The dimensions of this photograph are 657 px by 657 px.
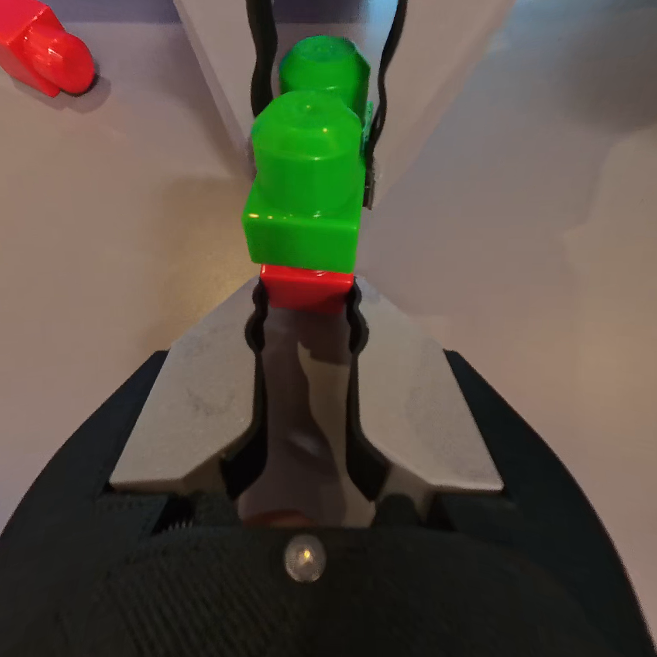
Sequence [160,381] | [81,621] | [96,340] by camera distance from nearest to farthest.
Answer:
[81,621], [160,381], [96,340]

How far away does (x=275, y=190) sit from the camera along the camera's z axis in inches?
3.41

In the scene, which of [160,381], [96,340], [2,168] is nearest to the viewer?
[160,381]

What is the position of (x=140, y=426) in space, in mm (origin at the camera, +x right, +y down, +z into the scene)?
(-40, 20, 72)

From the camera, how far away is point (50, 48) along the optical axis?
164 mm

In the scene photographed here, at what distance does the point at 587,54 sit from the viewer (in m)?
0.194

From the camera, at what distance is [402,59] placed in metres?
0.080

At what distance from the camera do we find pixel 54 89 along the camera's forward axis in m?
0.187

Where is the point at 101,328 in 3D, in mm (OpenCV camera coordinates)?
(-106, 0, 157)

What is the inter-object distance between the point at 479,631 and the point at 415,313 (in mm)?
123

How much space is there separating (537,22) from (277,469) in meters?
0.276

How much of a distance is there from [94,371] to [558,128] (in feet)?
0.836

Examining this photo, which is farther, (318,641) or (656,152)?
(656,152)

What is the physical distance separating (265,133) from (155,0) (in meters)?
0.230

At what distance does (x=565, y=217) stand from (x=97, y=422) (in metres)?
0.201

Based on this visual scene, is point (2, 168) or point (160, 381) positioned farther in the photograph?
point (2, 168)

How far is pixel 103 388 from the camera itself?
0.150 m

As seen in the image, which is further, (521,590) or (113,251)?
(113,251)

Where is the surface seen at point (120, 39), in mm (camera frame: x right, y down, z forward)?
(-129, -178, 200)

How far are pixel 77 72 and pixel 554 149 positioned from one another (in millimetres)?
255

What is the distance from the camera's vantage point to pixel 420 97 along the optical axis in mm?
86

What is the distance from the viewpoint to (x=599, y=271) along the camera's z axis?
0.538 feet

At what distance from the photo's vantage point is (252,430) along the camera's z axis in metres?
0.073
